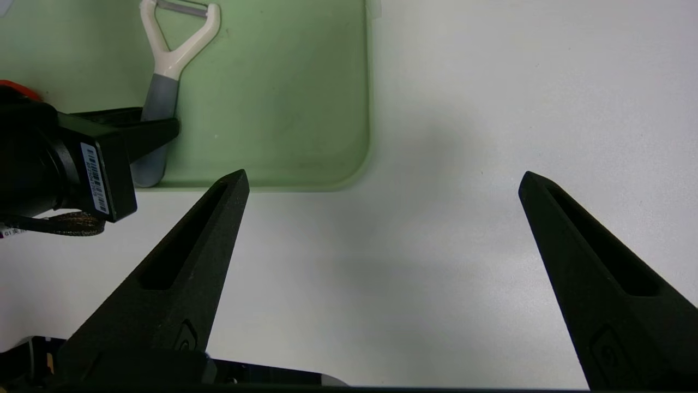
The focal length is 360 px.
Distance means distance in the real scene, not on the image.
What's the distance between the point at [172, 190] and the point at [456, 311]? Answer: approximately 23 cm
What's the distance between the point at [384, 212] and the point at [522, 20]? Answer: approximately 14 cm
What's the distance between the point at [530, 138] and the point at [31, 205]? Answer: approximately 28 cm
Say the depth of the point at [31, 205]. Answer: approximately 18 cm
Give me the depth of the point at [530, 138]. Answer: approximately 21 cm
